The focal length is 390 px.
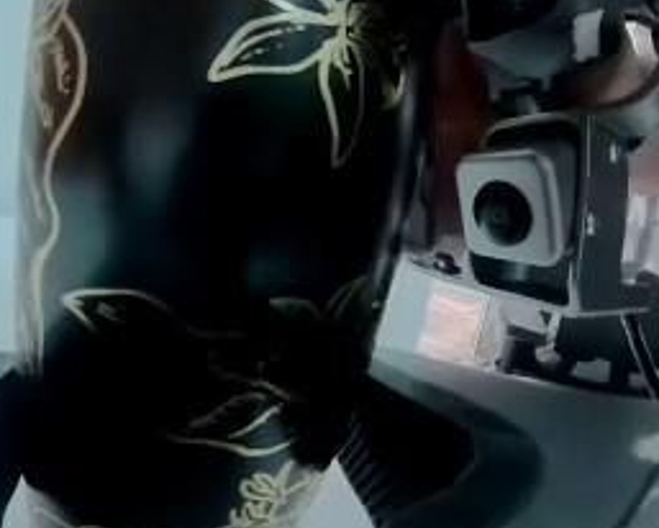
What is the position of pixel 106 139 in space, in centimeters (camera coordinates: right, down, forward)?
(-3.5, -1.9, 5.2)

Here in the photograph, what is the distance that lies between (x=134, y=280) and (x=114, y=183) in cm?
1.7

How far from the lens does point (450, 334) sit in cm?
170.3

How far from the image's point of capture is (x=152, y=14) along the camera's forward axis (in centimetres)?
4.7

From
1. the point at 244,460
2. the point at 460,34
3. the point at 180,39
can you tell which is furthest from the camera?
the point at 460,34

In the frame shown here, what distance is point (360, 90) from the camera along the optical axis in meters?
0.065

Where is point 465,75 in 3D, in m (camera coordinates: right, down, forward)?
(0.045, -0.055, 0.116)

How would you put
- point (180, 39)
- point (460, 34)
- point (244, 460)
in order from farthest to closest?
1. point (460, 34)
2. point (244, 460)
3. point (180, 39)

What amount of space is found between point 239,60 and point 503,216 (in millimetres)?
81

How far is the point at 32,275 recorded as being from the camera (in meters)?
0.063

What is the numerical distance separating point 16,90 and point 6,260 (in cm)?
24.1

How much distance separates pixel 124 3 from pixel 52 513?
13.1 cm

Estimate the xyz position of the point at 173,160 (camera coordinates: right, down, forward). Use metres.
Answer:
(-0.023, -0.016, 0.055)

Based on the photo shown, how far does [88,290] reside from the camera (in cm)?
6.1

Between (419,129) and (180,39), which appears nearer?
(180,39)

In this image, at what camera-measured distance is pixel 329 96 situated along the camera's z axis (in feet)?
0.203

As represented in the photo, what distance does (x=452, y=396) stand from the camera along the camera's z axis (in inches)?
3.70

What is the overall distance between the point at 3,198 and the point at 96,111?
21.20 inches

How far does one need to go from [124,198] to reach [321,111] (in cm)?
3.6

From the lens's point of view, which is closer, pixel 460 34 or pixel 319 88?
pixel 319 88

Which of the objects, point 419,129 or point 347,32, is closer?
point 347,32

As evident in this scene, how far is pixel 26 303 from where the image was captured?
0.218ft

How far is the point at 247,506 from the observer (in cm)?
9.0
